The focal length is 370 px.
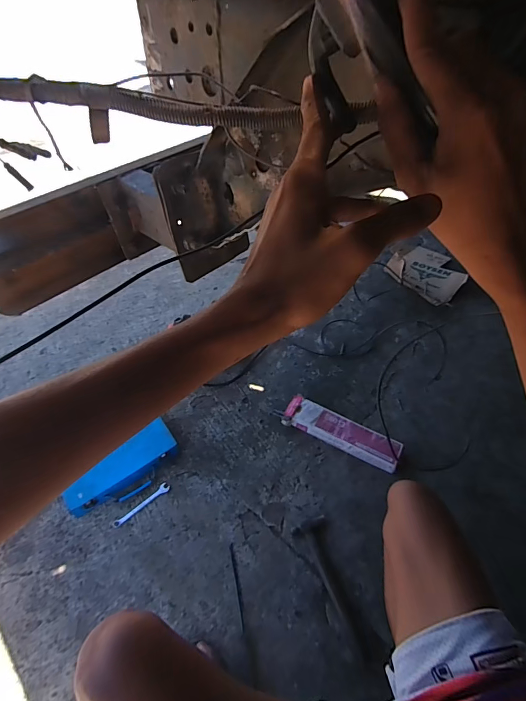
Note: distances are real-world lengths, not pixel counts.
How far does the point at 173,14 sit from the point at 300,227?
38.7 cm

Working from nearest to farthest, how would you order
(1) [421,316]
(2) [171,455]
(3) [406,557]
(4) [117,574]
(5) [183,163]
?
(5) [183,163], (3) [406,557], (4) [117,574], (2) [171,455], (1) [421,316]

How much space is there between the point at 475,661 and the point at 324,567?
1.174 ft

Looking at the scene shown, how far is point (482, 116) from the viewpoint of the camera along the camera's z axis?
7.29 inches

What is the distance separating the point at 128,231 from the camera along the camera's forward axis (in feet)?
2.261

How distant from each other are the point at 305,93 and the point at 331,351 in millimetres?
1061

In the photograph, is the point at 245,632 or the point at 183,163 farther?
the point at 245,632

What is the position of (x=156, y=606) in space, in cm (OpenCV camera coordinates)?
(-22.4, 53.7, 78.3)

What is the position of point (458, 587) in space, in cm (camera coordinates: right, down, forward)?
(28.8, 34.9, 54.9)

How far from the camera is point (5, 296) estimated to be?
0.622m

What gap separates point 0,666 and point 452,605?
829mm

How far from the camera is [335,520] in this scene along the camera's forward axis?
0.877 metres

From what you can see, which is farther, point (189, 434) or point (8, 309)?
point (189, 434)

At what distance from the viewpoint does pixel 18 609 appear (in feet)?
2.576

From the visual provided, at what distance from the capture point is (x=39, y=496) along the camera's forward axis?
19.0 centimetres

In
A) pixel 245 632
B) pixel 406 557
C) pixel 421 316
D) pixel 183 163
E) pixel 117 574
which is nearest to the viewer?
pixel 183 163

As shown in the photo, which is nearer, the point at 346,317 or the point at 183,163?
the point at 183,163

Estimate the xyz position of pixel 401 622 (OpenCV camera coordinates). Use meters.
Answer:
(0.212, 0.418, 0.573)

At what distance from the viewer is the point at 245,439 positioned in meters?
1.043

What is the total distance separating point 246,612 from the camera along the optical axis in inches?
30.08

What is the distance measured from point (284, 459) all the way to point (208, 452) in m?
0.209

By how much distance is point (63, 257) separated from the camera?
65.3 cm

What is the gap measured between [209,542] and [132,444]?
0.320 meters
